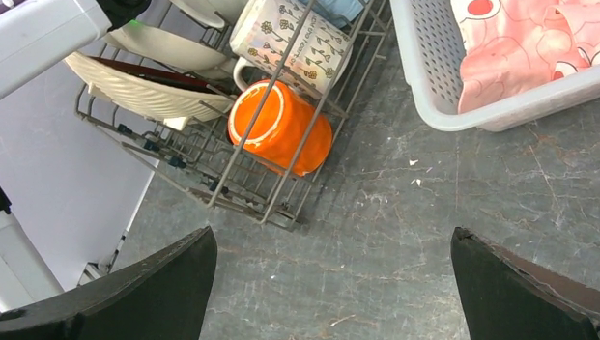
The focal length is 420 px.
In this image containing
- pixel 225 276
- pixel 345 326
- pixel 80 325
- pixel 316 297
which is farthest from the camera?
pixel 225 276

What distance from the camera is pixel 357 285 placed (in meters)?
0.450

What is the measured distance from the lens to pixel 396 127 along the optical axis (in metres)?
0.488

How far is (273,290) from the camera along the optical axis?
1.718 feet

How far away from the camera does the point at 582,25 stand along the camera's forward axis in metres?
0.317

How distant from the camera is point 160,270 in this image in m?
0.105

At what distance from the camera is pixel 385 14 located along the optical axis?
0.540 meters

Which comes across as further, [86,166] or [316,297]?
[86,166]

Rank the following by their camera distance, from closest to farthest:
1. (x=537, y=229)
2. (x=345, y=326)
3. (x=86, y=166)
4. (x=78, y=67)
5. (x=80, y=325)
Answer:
(x=80, y=325)
(x=537, y=229)
(x=345, y=326)
(x=78, y=67)
(x=86, y=166)

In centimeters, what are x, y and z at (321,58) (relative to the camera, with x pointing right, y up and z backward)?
(2.5, 12.4, -47.1)

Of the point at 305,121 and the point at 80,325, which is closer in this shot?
the point at 80,325

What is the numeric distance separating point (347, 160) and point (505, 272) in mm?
425

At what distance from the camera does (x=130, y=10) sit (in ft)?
1.526

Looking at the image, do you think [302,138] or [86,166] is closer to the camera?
[302,138]

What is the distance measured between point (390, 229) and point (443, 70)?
174mm

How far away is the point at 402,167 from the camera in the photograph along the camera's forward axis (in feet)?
1.524

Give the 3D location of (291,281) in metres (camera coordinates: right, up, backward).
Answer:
(-0.010, -0.137, -0.510)

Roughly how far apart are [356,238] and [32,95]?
58.5 centimetres

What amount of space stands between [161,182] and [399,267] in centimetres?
49.6

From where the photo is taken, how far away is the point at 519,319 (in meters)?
0.089

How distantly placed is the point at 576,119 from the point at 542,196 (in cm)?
7.9

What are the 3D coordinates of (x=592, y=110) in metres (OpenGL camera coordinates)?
(0.266, 0.054, -0.358)

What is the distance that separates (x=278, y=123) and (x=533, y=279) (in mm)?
354
